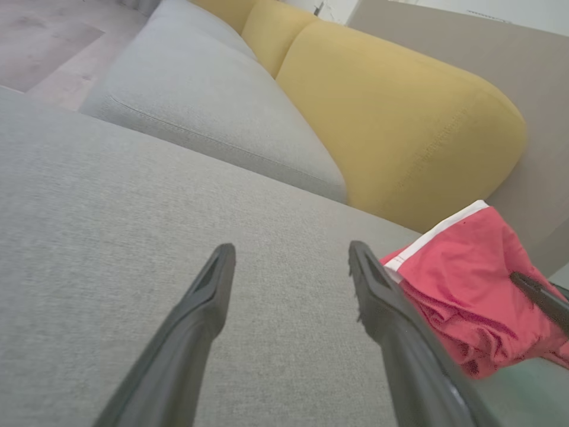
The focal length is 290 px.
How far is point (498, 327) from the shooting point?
0.825 feet

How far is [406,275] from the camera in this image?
0.274 meters

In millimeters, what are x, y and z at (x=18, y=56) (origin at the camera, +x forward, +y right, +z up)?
(1107, -1033, 612)

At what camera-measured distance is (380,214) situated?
0.710 m

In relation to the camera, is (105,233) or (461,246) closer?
(105,233)

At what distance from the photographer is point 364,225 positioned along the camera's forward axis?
43.4cm

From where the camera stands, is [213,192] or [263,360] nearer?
[263,360]

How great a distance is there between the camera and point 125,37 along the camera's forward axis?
6.583 ft

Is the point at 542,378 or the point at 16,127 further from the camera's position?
the point at 542,378

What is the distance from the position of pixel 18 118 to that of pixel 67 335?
0.756 feet

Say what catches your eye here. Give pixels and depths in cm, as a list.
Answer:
- yellow back cushions (397, 119): 69.8 cm

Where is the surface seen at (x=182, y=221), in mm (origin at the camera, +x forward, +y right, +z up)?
(242, -84, -7)

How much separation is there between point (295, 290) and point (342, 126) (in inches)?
28.92

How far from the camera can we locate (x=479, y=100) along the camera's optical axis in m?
0.588

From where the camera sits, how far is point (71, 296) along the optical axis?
155 millimetres

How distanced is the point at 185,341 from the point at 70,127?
31.1 cm

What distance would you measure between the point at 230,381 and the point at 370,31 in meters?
1.720

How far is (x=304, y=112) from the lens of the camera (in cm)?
111.3
